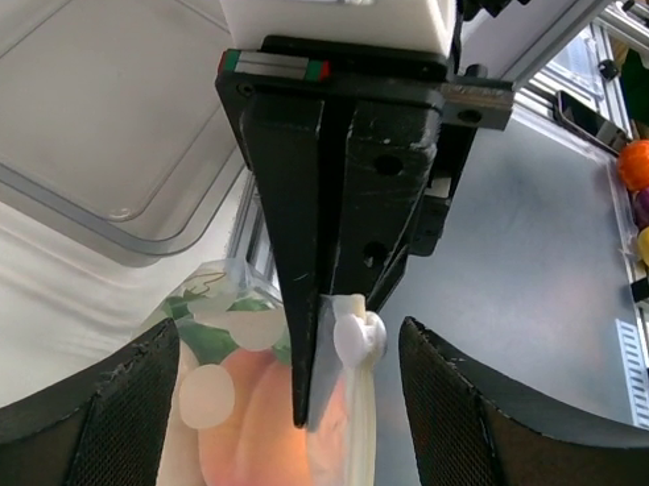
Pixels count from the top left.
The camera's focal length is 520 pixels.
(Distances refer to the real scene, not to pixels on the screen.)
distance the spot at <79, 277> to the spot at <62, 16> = 28.3 cm.
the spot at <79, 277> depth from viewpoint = 38.6 cm.
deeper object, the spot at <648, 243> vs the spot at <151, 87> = The spot at <648, 243>.
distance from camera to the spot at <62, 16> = 50.0 cm.
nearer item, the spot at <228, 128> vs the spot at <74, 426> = The spot at <74, 426>.
